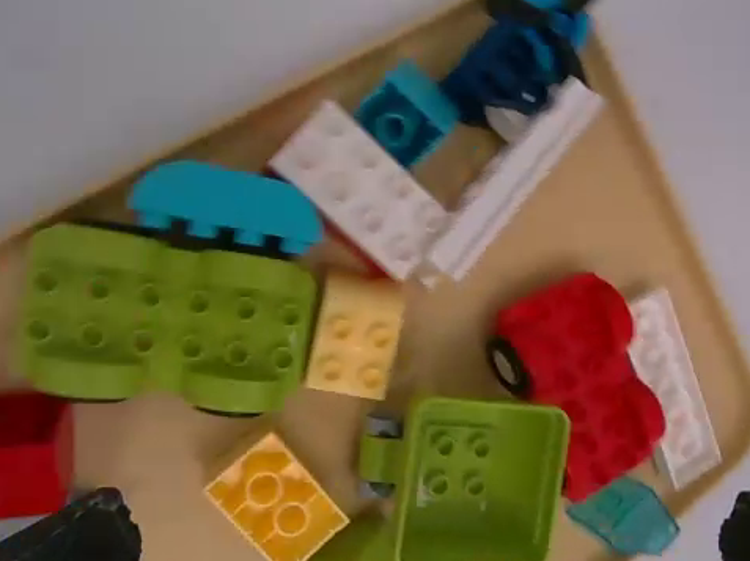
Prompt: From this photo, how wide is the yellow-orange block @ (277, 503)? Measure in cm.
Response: I'd say 3.3 cm.

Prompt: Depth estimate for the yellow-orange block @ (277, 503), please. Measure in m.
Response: I'd estimate 0.235 m.

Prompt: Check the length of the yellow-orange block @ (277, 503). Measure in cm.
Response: Around 4.9 cm, longest side.

